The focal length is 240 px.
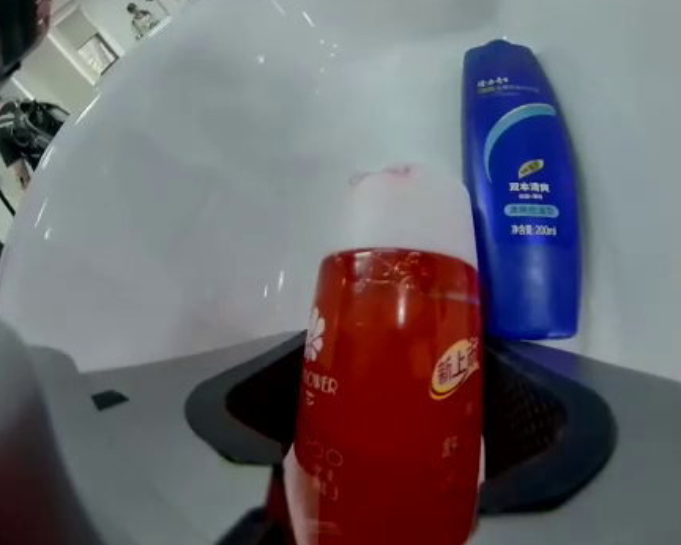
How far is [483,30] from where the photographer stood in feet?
0.358

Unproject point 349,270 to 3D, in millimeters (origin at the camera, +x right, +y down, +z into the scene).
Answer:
(2, -1, 65)

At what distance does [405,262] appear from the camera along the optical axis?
59 mm

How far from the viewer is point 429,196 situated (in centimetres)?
6.4

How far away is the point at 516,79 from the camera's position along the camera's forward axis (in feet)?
0.242

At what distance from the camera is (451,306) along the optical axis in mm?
59

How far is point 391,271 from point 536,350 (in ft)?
0.164

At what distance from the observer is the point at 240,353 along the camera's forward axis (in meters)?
0.078

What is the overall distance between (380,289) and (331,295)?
0.55 inches

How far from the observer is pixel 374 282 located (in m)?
0.061

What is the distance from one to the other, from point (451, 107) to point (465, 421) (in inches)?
6.73

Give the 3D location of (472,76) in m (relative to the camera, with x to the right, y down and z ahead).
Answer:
(0.069, -0.107, 0.090)

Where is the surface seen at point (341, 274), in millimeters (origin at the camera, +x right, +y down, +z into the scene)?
(0, 1, 66)

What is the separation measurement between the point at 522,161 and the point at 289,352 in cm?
11.3

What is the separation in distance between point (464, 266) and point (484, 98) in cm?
9.3

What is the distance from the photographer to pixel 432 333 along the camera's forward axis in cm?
5.7

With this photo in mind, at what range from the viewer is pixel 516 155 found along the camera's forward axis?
7.4 cm

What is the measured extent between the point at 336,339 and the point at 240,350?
3.6 cm
